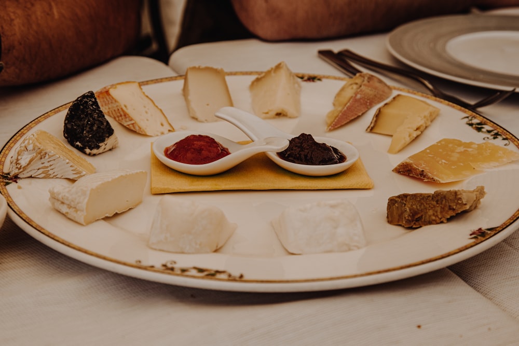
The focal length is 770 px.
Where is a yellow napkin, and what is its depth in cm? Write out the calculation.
Position in the image: (254, 177)
Edges: (151, 177), (370, 179)
Size in pixels = √((370 − 151)² + (179 − 177)²) = 219 px
Physical size ≈ 12.5 cm
Depth = focal length × physical size / size in pixels = 770 × 12.5 / 219 = 43.9 cm
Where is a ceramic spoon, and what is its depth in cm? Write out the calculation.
Position in the image: (270, 130)
Edges: (215, 113), (347, 168)
Size in pixels = √((347 − 215)² + (168 − 113)²) = 143 px
Physical size ≈ 8.9 cm
Depth = focal length × physical size / size in pixels = 770 × 8.9 / 143 = 47.9 cm
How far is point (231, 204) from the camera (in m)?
0.423
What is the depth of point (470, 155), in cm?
45.4
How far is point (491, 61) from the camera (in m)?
0.622
